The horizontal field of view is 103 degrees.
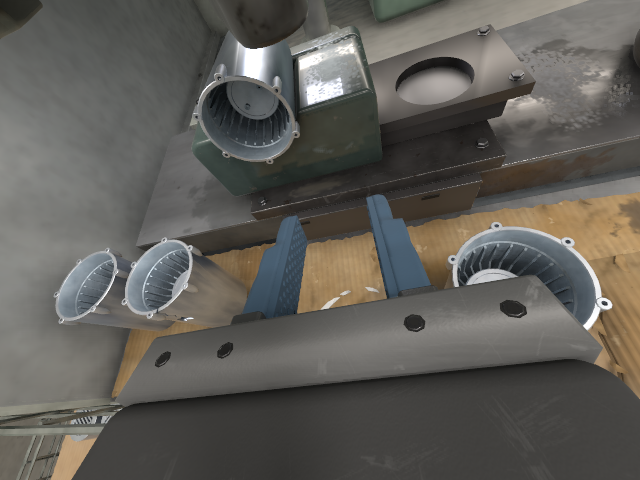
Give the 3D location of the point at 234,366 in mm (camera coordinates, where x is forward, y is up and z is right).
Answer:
(65, -32, -22)

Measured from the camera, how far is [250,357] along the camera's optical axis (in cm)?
6.5

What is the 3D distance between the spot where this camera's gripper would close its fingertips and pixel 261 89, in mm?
181

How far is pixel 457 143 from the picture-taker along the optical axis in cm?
28.9

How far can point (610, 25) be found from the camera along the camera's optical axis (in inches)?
12.93

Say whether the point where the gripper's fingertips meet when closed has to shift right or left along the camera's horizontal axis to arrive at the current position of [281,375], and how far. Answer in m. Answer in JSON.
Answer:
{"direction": "left", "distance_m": 0.018}

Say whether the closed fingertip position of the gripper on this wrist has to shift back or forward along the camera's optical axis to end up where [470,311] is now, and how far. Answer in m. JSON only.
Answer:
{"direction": "back", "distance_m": 0.096}

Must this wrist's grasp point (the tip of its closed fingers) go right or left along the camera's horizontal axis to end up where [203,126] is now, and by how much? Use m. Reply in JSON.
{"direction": "left", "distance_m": 0.115}

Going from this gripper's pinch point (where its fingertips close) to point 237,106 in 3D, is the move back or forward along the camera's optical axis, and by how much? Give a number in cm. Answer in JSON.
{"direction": "forward", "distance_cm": 11.1}

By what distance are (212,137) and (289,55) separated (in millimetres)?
125

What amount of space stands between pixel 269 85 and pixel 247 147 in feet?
0.27

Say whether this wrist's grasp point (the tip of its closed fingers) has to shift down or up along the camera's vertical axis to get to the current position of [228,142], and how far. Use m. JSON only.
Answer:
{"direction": "up", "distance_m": 0.088}

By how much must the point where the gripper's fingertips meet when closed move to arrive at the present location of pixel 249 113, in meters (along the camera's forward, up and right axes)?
(0.118, 0.124, -0.085)

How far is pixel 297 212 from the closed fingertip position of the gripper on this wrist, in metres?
0.19

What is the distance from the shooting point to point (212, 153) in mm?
280

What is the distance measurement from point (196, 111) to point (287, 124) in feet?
0.28

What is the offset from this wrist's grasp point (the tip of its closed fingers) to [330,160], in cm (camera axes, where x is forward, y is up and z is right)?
(14.6, 8.2, 0.3)

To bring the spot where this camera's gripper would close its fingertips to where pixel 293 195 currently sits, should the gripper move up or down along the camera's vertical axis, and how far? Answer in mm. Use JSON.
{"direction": "up", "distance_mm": 45}

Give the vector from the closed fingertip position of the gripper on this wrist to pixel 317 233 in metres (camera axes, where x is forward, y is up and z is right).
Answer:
(0.207, -0.003, -0.013)

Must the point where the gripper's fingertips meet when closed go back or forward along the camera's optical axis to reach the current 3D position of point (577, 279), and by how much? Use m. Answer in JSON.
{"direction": "forward", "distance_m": 0.024}
